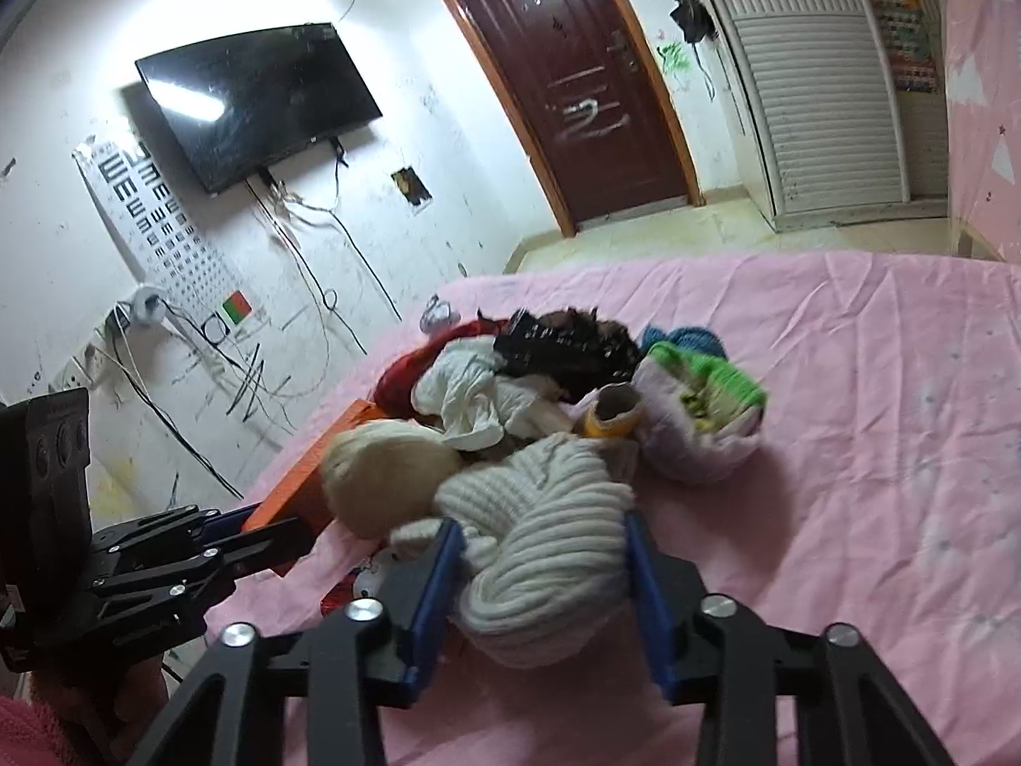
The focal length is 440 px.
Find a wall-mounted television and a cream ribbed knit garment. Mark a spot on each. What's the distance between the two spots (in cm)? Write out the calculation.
Wall-mounted television: at (243, 102), depth ≈ 80.4 cm
Cream ribbed knit garment: at (538, 515), depth ≈ 11.6 cm
Gap across the image ≈ 131.0 cm
Depth gap = 80.4 - 11.6 = 68.8 cm
Distance = √(gap across the image² + depth gap²) = √(131.0² + 68.8²) = 148.0 cm
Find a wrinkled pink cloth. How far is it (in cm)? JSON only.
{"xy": [885, 506], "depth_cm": 11.9}
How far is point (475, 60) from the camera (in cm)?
182.3
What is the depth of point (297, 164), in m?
1.103
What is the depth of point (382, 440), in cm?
15.0
